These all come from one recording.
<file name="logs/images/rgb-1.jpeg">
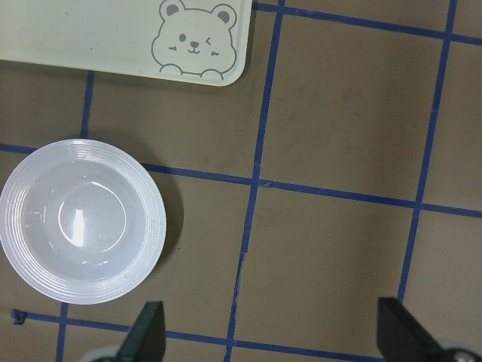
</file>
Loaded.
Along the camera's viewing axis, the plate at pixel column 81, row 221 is 0.49 metres out.
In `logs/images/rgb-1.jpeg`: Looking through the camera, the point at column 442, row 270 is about 0.51 metres away.
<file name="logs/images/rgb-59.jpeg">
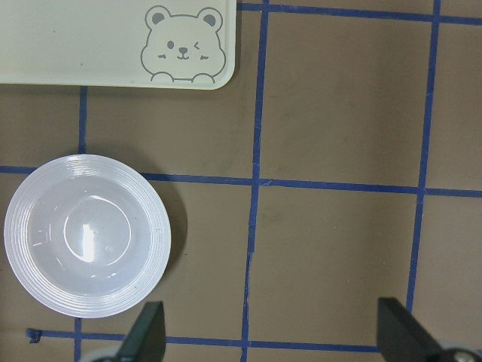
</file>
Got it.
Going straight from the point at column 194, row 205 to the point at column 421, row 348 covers 0.41 metres.
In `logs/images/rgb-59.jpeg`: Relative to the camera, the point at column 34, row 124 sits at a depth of 0.48 metres.
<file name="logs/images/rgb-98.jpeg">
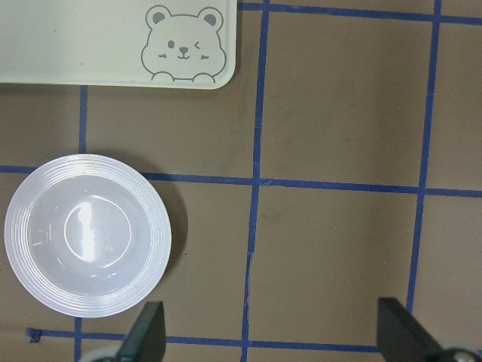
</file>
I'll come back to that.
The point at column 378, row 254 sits 0.51 metres from the camera.
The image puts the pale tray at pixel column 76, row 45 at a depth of 0.47 metres.
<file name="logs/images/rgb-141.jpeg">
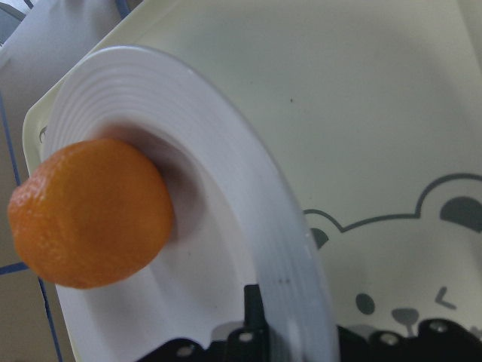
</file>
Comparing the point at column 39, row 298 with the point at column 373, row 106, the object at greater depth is the point at column 39, row 298.
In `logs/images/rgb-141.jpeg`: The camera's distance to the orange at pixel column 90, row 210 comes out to 0.16 metres.
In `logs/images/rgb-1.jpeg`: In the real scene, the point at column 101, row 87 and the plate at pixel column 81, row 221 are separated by 0.19 metres, point to point.
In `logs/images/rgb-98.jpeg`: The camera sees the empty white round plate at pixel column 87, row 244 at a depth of 0.49 metres.
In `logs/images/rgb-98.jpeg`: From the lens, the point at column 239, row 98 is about 0.49 metres away.
